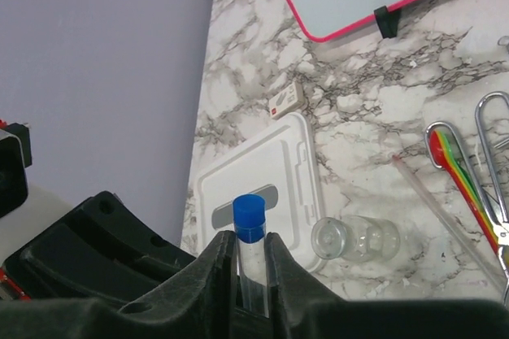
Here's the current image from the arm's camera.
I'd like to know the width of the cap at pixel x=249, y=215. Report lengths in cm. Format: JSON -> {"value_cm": 1.2}
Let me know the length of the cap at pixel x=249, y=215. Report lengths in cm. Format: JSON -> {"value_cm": 1.9}
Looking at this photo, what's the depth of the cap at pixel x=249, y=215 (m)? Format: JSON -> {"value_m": 0.136}
